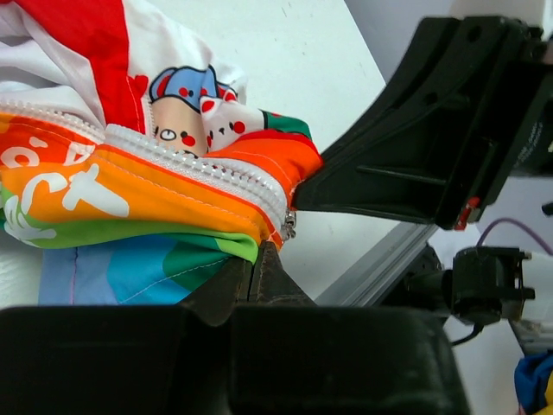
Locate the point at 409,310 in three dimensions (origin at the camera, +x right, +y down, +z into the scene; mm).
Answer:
(14, 10, 35)

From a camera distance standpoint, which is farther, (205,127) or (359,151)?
(205,127)

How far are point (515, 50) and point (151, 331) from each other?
0.615 ft

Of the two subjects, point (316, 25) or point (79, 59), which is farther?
point (316, 25)

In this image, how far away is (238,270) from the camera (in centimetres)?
10.7

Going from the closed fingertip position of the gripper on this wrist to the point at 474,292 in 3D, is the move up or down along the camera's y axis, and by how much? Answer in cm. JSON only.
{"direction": "down", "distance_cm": 7.7}

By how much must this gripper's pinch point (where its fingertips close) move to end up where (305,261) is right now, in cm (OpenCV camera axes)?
(4.7, 4.3, 25.4)

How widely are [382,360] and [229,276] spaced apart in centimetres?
7.4

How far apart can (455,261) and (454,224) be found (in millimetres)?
288

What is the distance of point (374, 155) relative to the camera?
170 mm

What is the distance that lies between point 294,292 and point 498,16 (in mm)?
150

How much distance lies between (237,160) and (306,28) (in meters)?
0.475

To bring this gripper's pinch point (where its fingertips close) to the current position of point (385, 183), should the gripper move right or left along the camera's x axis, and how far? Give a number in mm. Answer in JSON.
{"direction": "right", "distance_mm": 67}

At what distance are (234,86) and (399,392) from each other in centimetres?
33.2

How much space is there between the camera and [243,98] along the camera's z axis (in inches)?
13.40

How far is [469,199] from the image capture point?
0.173 meters

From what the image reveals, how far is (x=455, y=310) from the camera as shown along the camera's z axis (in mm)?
410

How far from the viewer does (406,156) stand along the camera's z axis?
0.177 m

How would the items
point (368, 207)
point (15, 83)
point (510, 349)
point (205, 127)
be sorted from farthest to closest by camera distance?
point (510, 349) > point (205, 127) > point (15, 83) > point (368, 207)

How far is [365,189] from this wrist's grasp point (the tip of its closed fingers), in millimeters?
69

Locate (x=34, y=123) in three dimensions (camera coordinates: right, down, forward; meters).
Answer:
(-0.157, -0.059, 0.224)

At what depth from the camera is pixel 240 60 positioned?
42.7 cm

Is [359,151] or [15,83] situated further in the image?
[15,83]

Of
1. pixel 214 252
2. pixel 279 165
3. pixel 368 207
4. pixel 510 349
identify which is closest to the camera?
pixel 214 252

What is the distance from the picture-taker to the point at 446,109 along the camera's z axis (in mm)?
161

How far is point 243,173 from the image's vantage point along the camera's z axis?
142mm

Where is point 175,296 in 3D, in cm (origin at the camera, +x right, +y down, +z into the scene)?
(-3.9, 3.6, 14.1)
